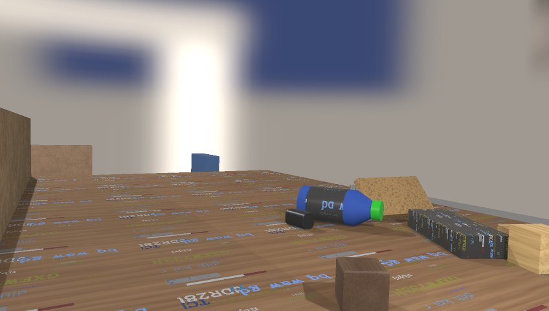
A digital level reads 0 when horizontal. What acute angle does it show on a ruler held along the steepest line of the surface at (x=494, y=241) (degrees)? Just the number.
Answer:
90
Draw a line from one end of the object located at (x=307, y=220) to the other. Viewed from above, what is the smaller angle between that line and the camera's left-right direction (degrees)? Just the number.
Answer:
51
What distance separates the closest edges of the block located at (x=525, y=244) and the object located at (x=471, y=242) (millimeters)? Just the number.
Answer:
5
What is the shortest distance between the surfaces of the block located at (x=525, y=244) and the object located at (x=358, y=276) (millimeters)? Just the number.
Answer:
201
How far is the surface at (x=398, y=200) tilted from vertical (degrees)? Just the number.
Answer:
42
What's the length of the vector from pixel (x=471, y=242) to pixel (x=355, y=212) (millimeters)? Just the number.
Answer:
168
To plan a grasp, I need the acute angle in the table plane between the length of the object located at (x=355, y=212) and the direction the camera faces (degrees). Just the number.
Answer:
62
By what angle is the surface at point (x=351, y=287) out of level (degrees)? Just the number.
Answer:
90
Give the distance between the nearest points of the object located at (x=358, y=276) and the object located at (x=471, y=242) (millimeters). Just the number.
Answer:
173
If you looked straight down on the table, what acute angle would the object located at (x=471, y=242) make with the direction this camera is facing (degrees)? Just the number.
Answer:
3
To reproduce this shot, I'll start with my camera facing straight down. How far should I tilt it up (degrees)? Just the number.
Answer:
87
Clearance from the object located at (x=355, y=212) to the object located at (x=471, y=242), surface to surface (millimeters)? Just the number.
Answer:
42
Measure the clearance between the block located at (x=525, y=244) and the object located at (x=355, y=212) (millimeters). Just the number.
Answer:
170
